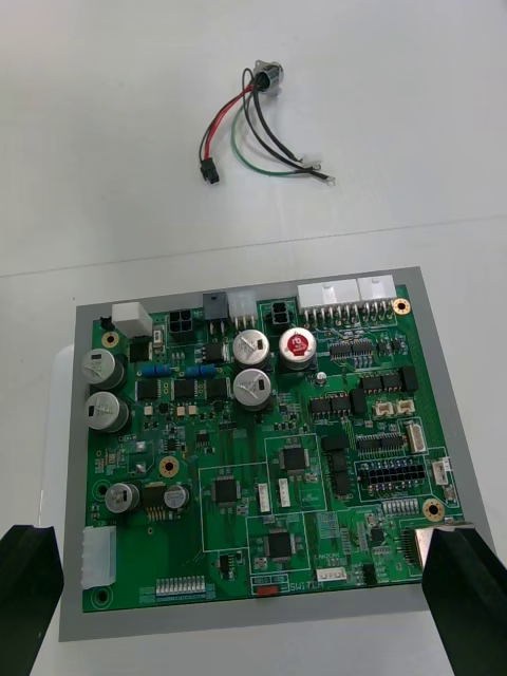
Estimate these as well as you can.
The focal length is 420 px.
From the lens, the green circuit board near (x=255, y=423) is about 205 millimeters away.
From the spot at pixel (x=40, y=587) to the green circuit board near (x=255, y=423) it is 125 millimeters.
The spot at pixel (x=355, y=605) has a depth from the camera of 176 millimeters.
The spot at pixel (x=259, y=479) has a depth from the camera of 197 millimeters.
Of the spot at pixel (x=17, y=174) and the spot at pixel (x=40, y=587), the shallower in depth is the spot at pixel (x=40, y=587).
